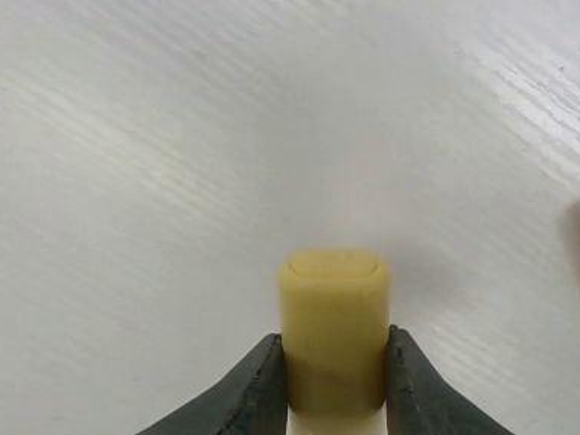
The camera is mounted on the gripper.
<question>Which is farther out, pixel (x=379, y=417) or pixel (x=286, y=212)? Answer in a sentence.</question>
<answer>Comparing how far pixel (x=379, y=417) and pixel (x=286, y=212) are from the camera, the farther is pixel (x=286, y=212).</answer>
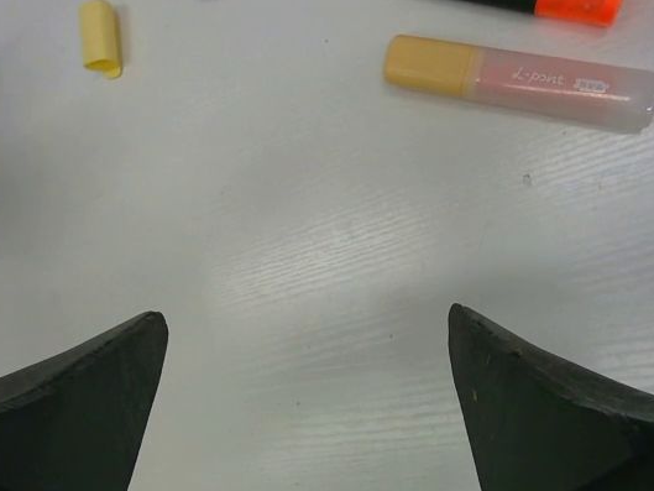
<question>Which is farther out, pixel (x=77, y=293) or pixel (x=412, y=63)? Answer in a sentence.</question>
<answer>Comparing how far pixel (x=77, y=293) and pixel (x=412, y=63) are from the camera, the farther is pixel (x=77, y=293).</answer>
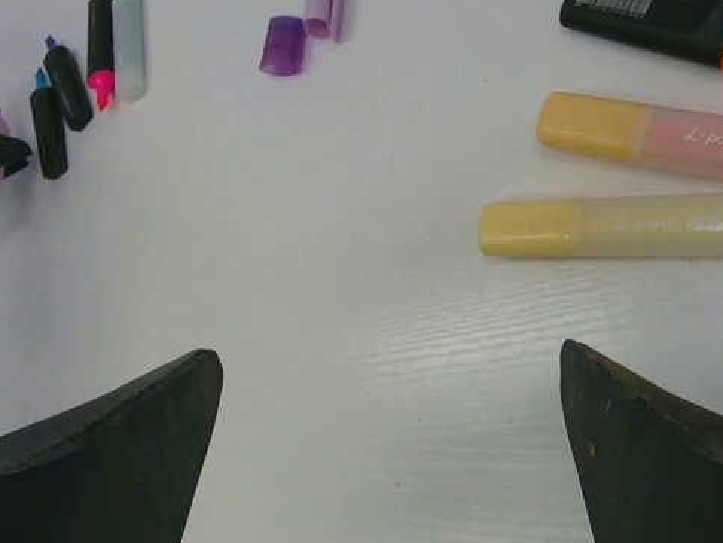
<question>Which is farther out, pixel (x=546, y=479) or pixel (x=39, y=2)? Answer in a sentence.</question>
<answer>Comparing how far pixel (x=546, y=479) and pixel (x=39, y=2) are from the camera, the farther is pixel (x=39, y=2).</answer>
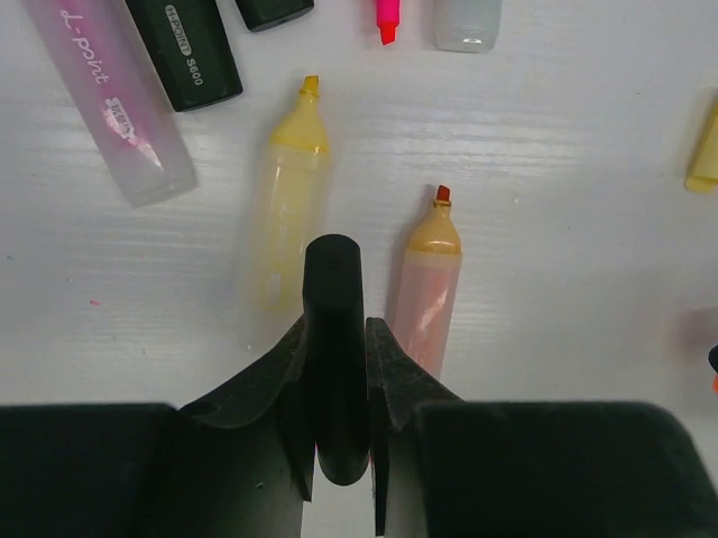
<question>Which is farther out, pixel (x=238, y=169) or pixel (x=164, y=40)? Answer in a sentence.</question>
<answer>Comparing how far pixel (x=238, y=169) and pixel (x=164, y=40) are from the camera, the farther is pixel (x=238, y=169).</answer>
